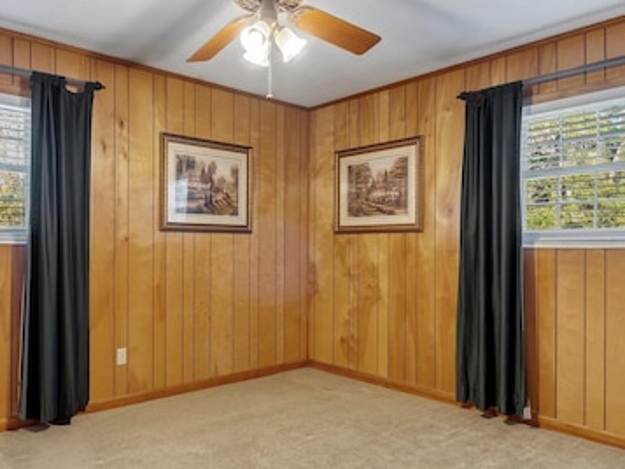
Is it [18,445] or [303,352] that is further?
[303,352]

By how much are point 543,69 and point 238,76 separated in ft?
7.12

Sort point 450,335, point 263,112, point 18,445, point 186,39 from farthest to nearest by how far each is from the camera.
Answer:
1. point 263,112
2. point 450,335
3. point 186,39
4. point 18,445

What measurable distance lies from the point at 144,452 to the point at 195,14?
101 inches

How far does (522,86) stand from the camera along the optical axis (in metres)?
3.67

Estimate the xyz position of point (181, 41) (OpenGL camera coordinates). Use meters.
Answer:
(-0.88, 1.28, -3.46)

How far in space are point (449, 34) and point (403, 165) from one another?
118 centimetres

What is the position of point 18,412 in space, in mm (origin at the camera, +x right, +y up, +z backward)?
(-1879, -1134, -3136)

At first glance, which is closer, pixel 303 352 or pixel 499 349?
pixel 499 349

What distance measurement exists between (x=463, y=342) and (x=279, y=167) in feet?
7.38

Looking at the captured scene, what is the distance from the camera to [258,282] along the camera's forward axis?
4.72 m

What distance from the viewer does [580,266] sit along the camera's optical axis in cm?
345

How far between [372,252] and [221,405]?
5.99 feet

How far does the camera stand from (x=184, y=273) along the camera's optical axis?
4.17 meters

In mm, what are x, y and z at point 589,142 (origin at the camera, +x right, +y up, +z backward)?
(1703, 565, -3489)

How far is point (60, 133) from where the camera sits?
3312 mm

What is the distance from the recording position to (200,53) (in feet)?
9.51

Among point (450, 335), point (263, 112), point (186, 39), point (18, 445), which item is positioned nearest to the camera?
point (18, 445)

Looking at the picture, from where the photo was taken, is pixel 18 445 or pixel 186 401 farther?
pixel 186 401

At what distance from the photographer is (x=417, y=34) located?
3.50 meters

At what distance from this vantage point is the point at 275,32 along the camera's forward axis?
245 centimetres

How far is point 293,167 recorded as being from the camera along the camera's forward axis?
5.06m

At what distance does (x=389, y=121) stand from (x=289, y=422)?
259 cm
